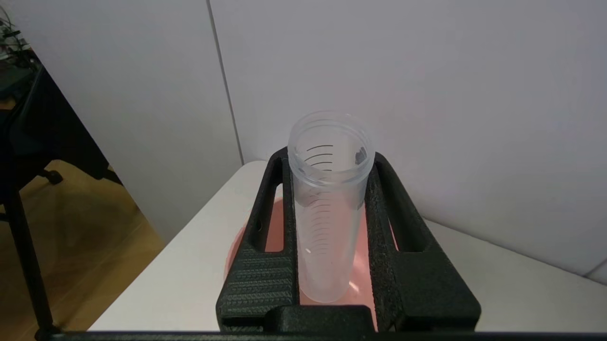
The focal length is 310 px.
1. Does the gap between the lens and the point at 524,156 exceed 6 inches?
Yes.
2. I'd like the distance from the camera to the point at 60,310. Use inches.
The distance from the camera to the point at 60,310 is 41.0 inches.
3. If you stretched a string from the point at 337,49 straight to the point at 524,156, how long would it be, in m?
A string stretched from the point at 337,49 to the point at 524,156 would measure 0.177 meters.
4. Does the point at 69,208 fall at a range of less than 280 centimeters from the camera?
Yes.
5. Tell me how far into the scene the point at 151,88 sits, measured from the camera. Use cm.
The z-distance from the camera to the point at 151,88 is 42.1 centimeters.
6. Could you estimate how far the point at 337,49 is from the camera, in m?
From the viewpoint of this photo, the point at 337,49 is 0.260 meters away.
